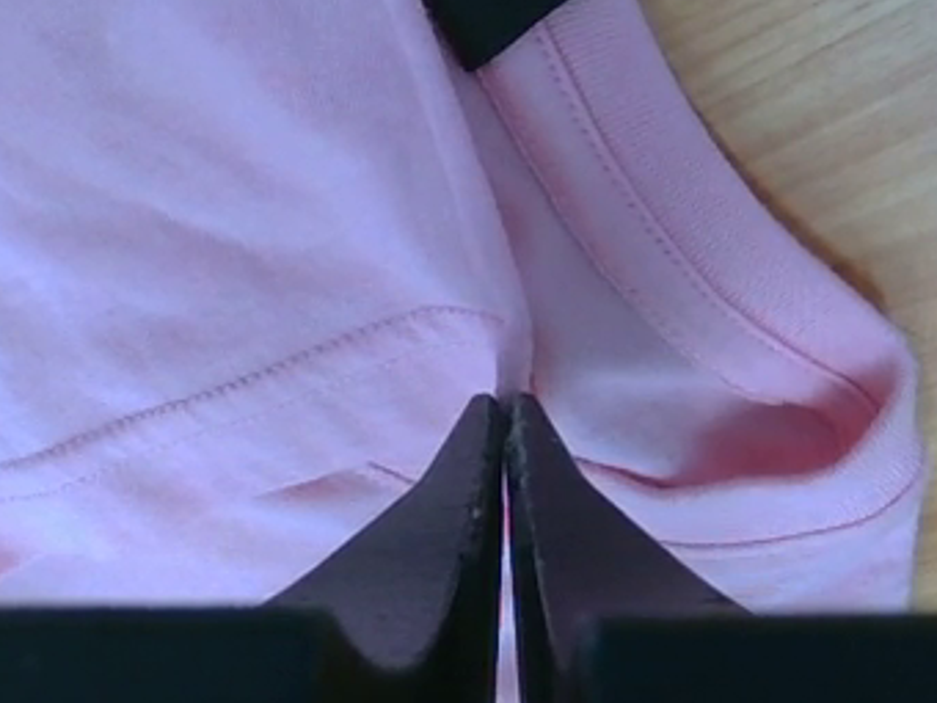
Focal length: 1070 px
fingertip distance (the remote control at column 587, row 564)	Not in frame.
range to the pink cloth at column 555, row 357	0.161m.
